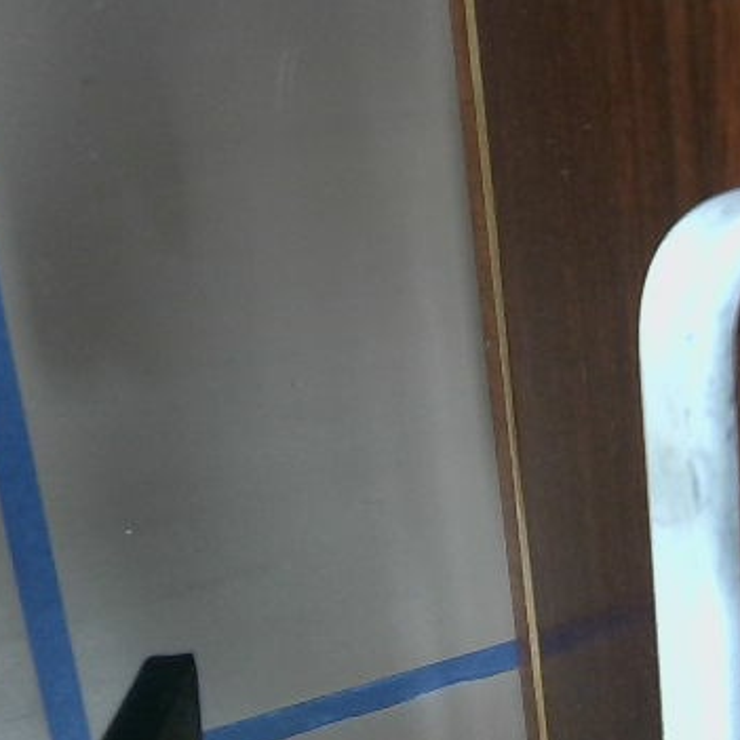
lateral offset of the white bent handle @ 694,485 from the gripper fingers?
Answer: 2.5 cm right.
